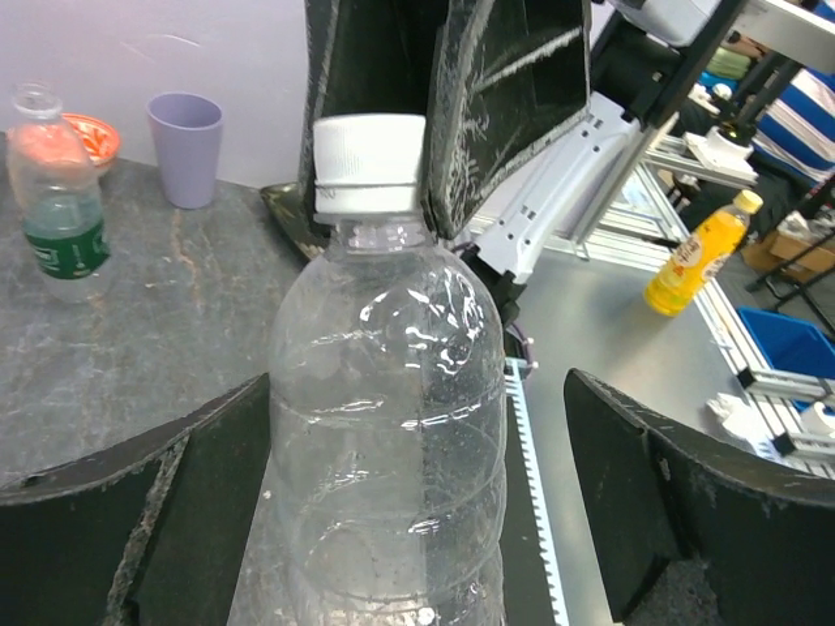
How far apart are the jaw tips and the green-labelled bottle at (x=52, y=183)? Something like 45.0cm.
